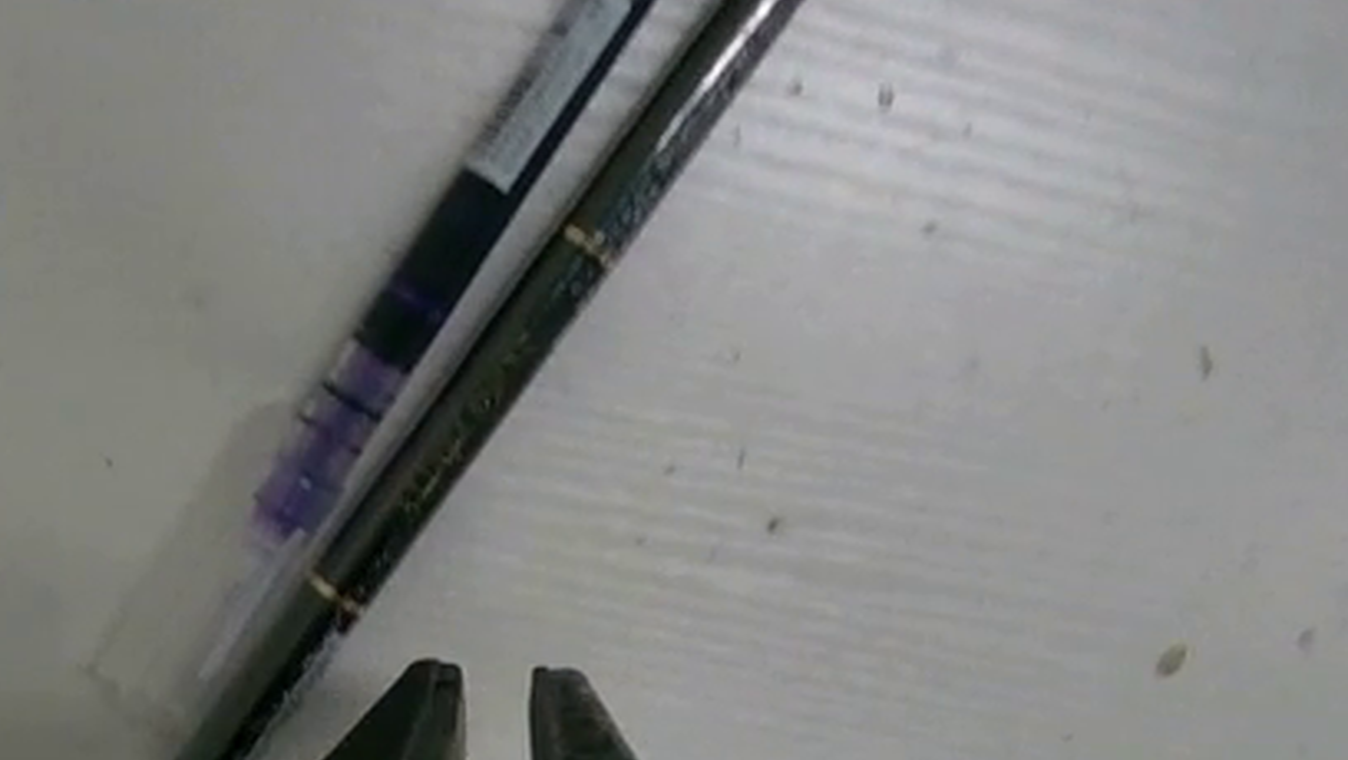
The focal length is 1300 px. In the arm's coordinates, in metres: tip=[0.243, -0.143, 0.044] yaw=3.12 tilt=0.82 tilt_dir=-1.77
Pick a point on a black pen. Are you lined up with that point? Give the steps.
Black pen: pixel (312, 616)
Spot straight below the gripper: (458, 644)
Error right in the picture ≈ -0.021 m
Error up in the picture ≈ 0.006 m
Picture right, in the arm's axes = (cos(yaw), sin(yaw)) = (cos(3.12), sin(3.12)) = (-1.000, 0.022)
Picture up, in the arm's axes = (-sin(yaw), cos(yaw)) = (-0.022, -1.000)
Move = error right · picture right + error up · picture up = -0.021 · (-1.000, 0.022) + 0.006 · (-0.022, -1.000) = (0.021, -0.006) m
New position = tip + move = (0.243, -0.143) + (0.021, -0.006) = (0.264, -0.149) m
Distance to move = √(0.021² + (-0.006)²) = 0.022 m
Lined up (within 0.02 m)? 0.022 ≥ 0.02, so no
